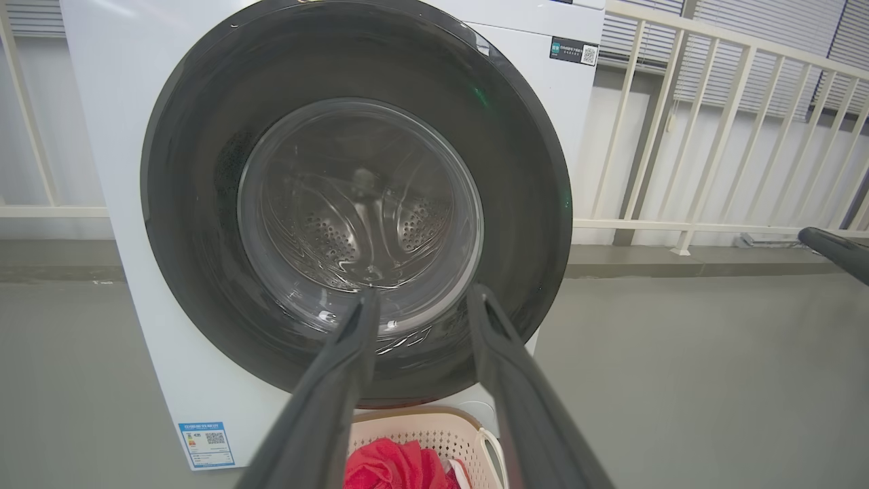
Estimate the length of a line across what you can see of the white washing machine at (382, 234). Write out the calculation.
Real span ≈ 55.0 cm
Endpoints: (115, 234), (570, 234)
Apparent span = 570 − 115 = 455 px
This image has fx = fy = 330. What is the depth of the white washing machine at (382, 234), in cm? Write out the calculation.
Distance from the camera = focal length × real span / apparent span = 330 × 55.0 / 455 = 39.9 cm
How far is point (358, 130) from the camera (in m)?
0.411
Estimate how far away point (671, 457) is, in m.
0.677
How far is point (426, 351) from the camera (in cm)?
48.5
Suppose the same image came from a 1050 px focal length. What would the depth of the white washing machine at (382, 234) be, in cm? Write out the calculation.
Distance from the camera = focal length × real span / apparent span = 1050 × 55.0 / 455 = 126.9 cm
